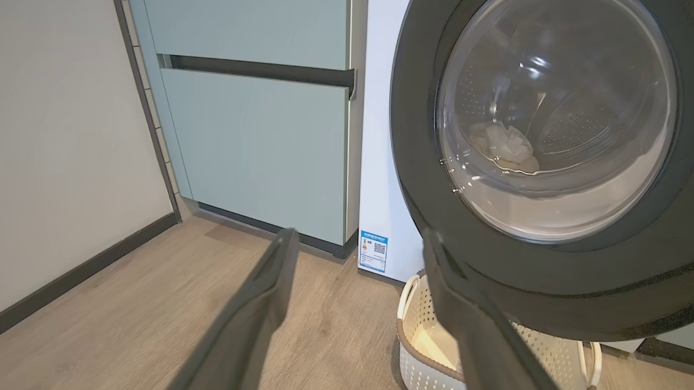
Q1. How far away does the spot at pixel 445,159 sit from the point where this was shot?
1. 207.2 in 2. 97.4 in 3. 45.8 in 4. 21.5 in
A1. 4

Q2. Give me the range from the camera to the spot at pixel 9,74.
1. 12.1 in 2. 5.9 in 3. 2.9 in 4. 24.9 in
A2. 4

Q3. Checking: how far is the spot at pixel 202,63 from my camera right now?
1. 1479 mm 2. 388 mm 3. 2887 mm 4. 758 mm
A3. 4

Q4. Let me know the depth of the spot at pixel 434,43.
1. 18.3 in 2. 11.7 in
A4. 1

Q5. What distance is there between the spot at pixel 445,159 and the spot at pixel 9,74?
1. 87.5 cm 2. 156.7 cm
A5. 1

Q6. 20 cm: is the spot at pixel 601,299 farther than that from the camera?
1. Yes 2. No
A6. 1

